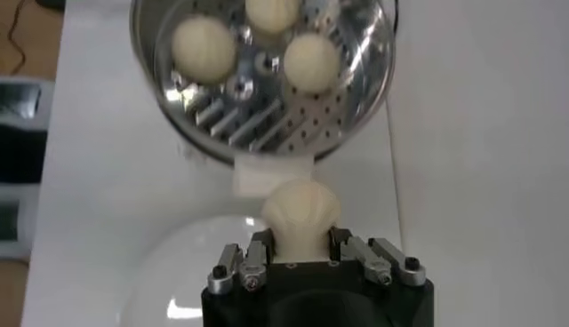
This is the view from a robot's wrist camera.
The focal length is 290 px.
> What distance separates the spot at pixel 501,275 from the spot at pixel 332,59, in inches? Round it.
22 inches
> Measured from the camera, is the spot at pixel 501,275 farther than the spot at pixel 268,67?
yes
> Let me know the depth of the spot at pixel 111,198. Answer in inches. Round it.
18 inches
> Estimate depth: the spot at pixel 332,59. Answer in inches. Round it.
14 inches
